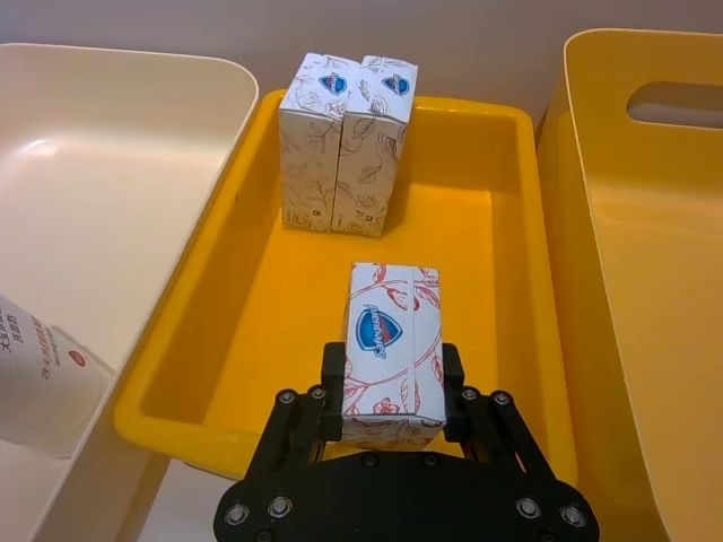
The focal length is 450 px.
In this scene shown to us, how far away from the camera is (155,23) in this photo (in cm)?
30.9

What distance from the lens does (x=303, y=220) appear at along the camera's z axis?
1.014 feet

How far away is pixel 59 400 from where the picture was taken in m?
0.196

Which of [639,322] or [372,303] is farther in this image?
[639,322]

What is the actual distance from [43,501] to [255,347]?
12.7 cm

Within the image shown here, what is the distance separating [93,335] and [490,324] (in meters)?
0.249

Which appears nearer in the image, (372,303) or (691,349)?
(372,303)

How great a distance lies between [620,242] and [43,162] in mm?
463

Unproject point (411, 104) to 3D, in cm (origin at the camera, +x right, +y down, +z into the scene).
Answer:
(2.7, -9.3, 24.7)

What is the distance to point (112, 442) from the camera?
0.176 meters

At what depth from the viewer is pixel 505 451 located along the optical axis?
12.8cm

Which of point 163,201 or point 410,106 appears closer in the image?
point 410,106

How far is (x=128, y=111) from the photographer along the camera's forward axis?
0.362 meters

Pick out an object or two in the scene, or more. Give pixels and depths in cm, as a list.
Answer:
- large yellow bin (633, 282): 30.0 cm

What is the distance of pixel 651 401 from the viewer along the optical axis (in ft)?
0.841

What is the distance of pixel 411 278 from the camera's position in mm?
165

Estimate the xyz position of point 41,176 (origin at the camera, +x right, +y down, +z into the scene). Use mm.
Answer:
(-263, -77, 359)

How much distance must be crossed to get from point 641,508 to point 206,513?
0.190 m
